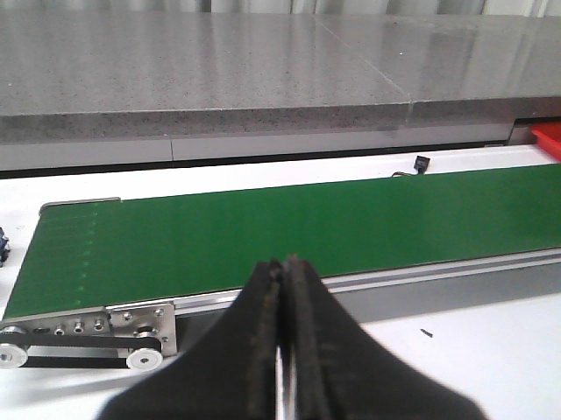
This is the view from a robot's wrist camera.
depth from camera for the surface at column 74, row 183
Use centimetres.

Around 60.8 centimetres.

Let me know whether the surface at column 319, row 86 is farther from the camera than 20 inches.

Yes.

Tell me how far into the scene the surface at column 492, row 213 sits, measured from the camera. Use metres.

Around 0.475 metres.

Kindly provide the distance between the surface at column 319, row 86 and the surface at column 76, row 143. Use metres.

Around 0.381 metres.

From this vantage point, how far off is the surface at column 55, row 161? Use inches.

Around 24.3 inches.

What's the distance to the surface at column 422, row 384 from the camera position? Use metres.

Around 0.063 metres.

